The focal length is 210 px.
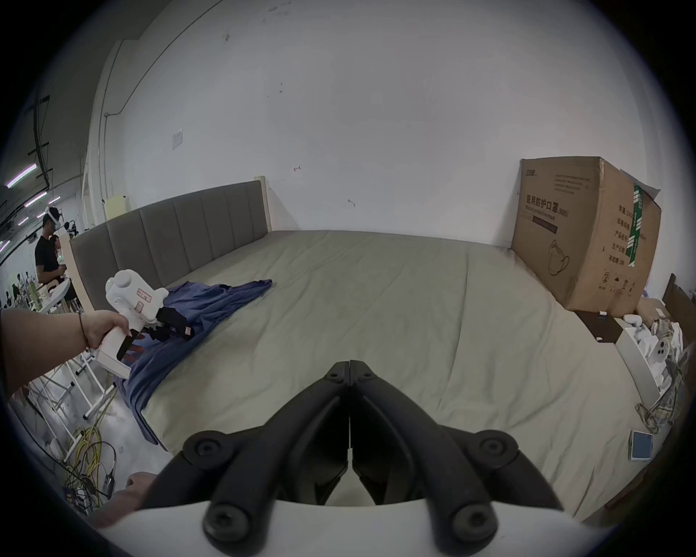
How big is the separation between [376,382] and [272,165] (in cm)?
139.1

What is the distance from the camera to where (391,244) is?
0.91 m

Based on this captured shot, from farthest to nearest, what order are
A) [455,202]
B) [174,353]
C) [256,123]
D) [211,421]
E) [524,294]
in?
[256,123], [455,202], [524,294], [174,353], [211,421]

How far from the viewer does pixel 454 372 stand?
30.8 cm

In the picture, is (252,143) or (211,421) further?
(252,143)

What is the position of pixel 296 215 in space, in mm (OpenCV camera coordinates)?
(-326, -405, 1247)

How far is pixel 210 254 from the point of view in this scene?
0.87 metres

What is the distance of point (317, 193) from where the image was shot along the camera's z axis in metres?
1.14

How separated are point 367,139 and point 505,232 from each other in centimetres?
90.3

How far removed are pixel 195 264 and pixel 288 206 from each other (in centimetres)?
67.9

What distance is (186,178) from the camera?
4.529ft

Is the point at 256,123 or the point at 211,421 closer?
the point at 211,421

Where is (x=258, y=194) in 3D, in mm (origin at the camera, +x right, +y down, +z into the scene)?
(-563, -528, 1151)

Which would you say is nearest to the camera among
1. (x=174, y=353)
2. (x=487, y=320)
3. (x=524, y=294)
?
(x=174, y=353)

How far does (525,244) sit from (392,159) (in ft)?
2.61

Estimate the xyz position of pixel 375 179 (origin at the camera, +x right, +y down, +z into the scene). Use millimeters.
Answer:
(147, -530, 1010)

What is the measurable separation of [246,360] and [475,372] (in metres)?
0.43

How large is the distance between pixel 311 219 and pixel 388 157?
586 millimetres

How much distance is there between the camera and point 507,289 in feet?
1.75

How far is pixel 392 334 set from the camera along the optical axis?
0.41 metres

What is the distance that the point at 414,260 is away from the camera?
2.472ft

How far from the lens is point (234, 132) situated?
1079mm

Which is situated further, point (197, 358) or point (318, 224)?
point (318, 224)
